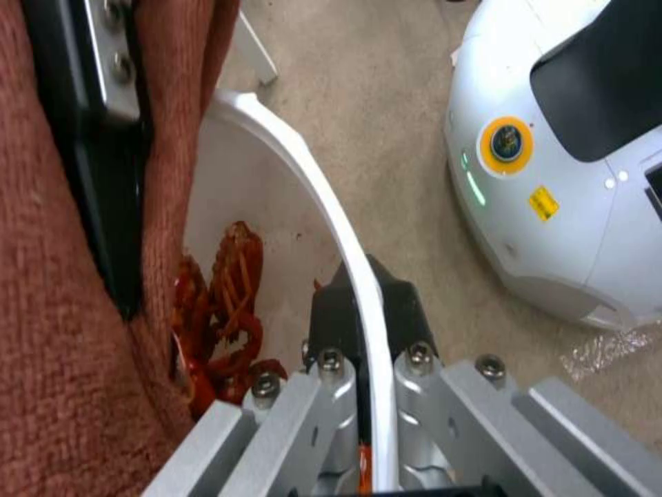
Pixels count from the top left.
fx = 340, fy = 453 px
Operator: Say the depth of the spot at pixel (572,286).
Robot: 21.8 in
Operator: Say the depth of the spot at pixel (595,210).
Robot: 20.4 in
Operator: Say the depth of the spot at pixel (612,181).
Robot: 20.3 in
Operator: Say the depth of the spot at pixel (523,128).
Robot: 22.3 in
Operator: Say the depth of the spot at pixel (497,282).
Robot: 29.6 in
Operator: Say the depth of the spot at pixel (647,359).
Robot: 25.9 in
